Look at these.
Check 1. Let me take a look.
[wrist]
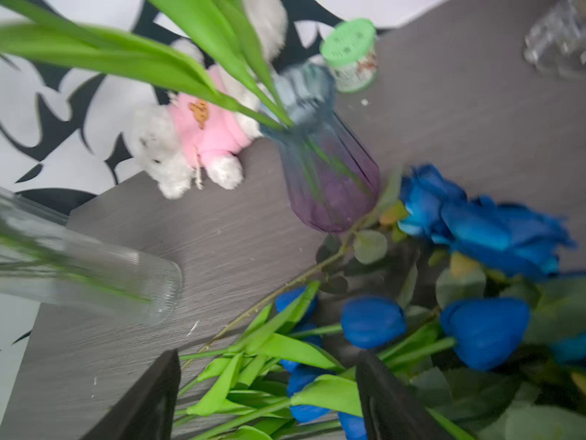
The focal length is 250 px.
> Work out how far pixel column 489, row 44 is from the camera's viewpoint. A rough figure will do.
0.29 metres
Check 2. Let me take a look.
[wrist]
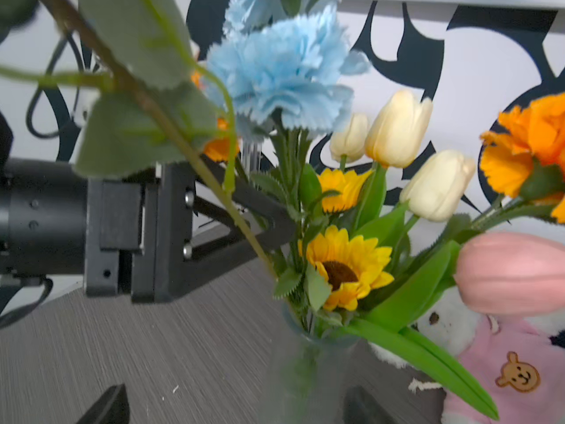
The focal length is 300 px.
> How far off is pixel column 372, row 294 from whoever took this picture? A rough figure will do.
0.21 metres
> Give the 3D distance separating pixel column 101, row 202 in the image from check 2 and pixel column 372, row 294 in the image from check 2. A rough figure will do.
0.17 metres
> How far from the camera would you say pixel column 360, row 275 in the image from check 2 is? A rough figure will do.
0.20 metres
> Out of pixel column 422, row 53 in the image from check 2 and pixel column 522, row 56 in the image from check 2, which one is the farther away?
pixel column 422, row 53 in the image from check 2
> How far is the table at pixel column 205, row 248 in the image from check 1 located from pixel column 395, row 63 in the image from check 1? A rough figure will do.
0.35 metres
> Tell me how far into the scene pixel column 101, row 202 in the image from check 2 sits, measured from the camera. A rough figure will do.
0.11 metres
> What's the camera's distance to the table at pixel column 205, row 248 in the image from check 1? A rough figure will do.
0.35 metres
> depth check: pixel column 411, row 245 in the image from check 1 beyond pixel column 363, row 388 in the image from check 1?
yes
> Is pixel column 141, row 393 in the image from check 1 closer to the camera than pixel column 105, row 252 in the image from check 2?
yes
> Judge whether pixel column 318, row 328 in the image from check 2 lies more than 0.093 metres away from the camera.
yes
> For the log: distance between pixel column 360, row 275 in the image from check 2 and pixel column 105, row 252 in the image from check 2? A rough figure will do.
0.15 metres
